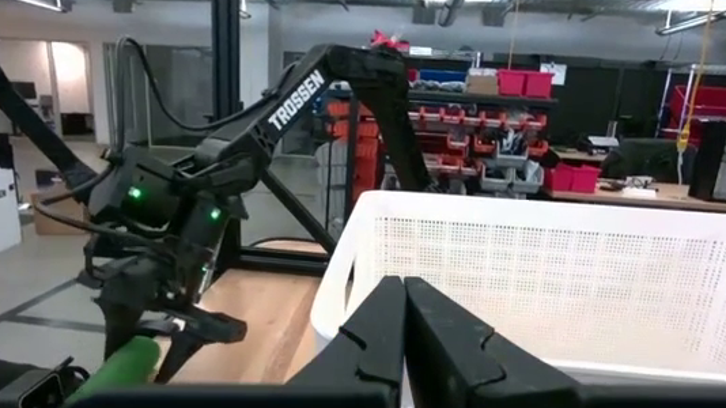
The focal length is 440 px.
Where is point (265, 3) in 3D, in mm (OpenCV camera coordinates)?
(-979, -2014, 4439)

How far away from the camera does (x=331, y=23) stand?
446.5 cm

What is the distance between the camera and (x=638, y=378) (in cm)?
14.5

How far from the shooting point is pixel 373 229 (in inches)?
16.40

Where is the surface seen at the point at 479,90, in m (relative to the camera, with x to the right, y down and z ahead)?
(0.538, -0.526, 2.058)

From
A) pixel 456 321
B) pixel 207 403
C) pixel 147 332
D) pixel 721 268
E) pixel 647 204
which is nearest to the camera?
pixel 207 403

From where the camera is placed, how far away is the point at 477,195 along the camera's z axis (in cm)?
214.3

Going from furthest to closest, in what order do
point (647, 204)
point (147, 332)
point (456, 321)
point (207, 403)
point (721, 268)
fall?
point (647, 204) > point (147, 332) > point (721, 268) > point (456, 321) > point (207, 403)

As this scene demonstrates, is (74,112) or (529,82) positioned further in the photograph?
(74,112)

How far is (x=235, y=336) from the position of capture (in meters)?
0.446

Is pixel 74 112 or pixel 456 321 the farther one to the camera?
pixel 74 112

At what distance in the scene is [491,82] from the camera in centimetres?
204.1

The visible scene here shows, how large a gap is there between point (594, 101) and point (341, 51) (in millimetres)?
3479

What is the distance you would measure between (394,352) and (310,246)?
2.720 feet

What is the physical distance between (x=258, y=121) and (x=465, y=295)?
0.959ft

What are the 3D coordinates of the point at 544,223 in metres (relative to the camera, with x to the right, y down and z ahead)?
(0.173, 0.019, 0.420)

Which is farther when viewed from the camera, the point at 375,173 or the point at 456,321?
the point at 375,173

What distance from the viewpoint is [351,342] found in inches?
2.72

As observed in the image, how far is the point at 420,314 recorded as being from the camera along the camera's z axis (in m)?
0.081

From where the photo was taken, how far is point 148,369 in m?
0.449

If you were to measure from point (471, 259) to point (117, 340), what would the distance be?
1.257 feet

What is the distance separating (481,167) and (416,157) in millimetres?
1500

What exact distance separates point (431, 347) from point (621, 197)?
7.332ft
